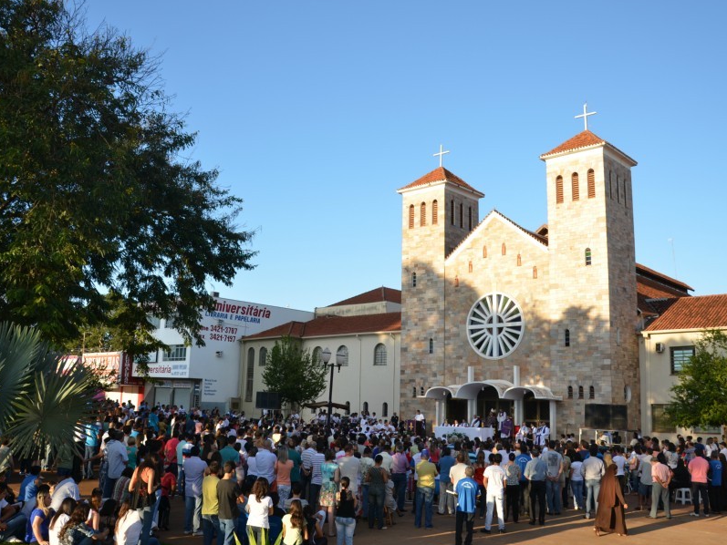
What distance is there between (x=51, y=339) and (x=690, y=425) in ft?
73.1

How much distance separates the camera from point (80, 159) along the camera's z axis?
16840 millimetres

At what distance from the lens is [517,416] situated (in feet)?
118

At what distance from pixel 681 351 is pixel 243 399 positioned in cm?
3169

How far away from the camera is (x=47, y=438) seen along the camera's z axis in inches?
459

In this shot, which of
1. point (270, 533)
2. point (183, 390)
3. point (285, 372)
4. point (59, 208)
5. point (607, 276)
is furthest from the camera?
point (183, 390)

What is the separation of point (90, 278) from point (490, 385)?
22.9m

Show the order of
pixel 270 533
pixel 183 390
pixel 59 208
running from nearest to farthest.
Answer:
pixel 270 533 < pixel 59 208 < pixel 183 390

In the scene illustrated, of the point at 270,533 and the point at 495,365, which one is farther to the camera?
the point at 495,365

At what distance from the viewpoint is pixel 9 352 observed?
39.2ft

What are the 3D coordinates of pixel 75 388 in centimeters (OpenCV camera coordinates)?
(-496, 200, 1210)

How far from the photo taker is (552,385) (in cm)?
3540

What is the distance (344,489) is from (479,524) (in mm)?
4983

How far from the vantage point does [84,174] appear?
16720mm

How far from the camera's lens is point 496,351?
125ft

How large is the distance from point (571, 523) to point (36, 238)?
13.5 meters

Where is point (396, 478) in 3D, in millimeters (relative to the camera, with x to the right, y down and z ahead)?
(732, 4594, 15832)

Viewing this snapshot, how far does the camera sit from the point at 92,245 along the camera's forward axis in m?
16.8

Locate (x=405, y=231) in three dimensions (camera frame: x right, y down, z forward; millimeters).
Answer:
(2598, -2571, 43801)

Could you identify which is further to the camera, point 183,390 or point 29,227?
point 183,390

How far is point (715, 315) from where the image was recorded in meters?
33.0

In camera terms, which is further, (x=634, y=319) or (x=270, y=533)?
(x=634, y=319)

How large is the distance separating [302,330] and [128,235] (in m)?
32.2
